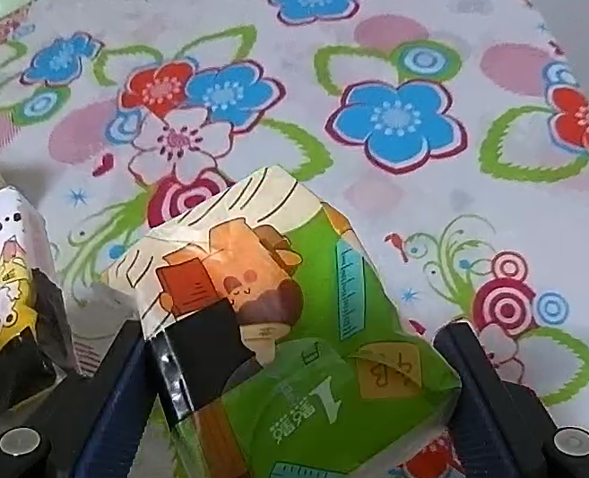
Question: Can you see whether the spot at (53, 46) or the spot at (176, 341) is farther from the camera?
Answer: The spot at (53, 46)

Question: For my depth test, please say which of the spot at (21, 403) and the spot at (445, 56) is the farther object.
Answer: The spot at (445, 56)

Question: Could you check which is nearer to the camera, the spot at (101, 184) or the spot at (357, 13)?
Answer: The spot at (101, 184)

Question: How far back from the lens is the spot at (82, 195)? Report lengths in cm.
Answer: Approx. 30.8 centimeters

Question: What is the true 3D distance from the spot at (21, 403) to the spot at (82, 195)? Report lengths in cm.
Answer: Approx. 20.3 centimeters

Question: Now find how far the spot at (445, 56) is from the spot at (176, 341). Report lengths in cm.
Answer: Approx. 30.7 centimeters

